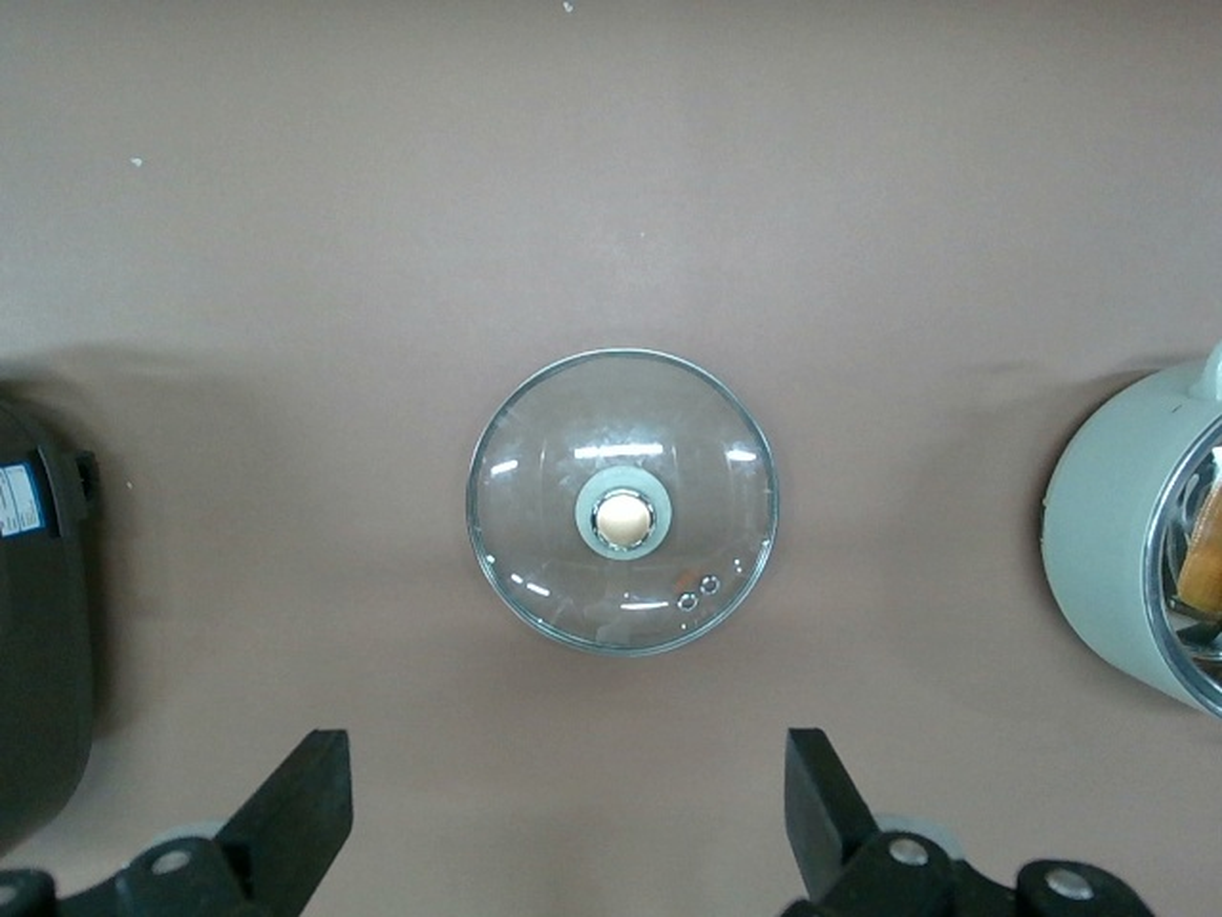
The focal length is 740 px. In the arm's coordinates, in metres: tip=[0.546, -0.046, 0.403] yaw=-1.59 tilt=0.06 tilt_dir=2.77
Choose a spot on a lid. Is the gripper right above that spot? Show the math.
Lid: pixel (621, 486)
Going straight down, the gripper lands at: (613, 479)
Offset right in the picture ≈ 0.006 m
Offset up in the picture ≈ -0.004 m
Picture right, in the arm's axes = (cos(yaw), sin(yaw)) = (cos(-1.59), sin(-1.59)) = (-0.019, -1.000)
Picture up, in the arm's axes = (-sin(yaw), cos(yaw)) = (1.000, -0.019)
Move = offset right × picture right + offset up × picture up = 0.006 × (-0.019, -1.000) + (-0.004) × (1.000, -0.019) = (-0.004, -0.006) m
New position = tip + move = (0.546, -0.046) + (-0.004, -0.006) = (0.542, -0.052) m
Length of the move = √((-0.004)² + (-0.006)²) = 0.007 m
Lined up (within 0.02 m)? 0.007 < 0.02, so yes
